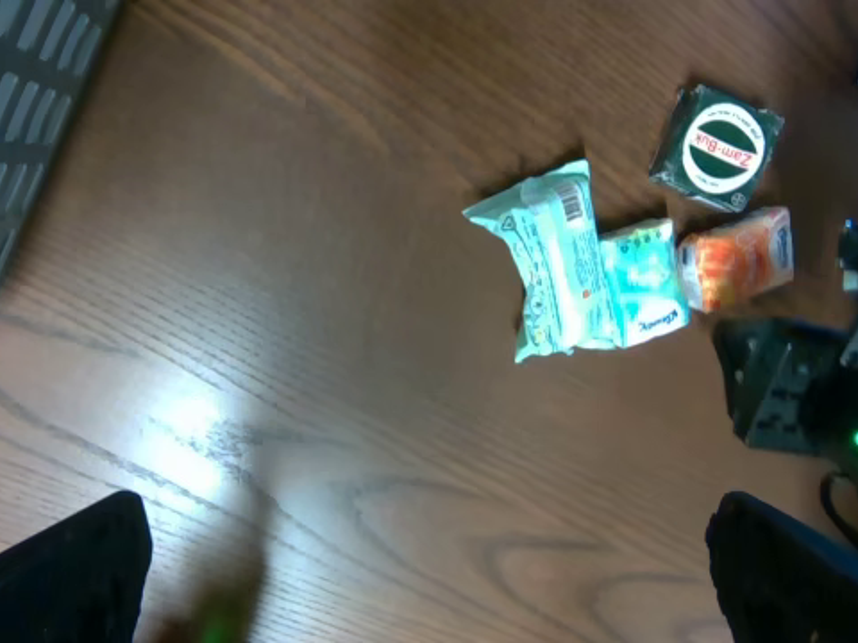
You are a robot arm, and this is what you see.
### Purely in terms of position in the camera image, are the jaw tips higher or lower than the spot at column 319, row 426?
Lower

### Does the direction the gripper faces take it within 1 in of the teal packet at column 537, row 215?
No

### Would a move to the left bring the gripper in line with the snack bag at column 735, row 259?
No

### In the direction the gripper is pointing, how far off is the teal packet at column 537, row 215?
Around 10.5 in

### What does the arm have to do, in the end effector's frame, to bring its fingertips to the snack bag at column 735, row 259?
7.7 in right, then 2.0 in down, then 10.7 in forward

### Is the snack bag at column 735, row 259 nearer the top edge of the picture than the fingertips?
Yes

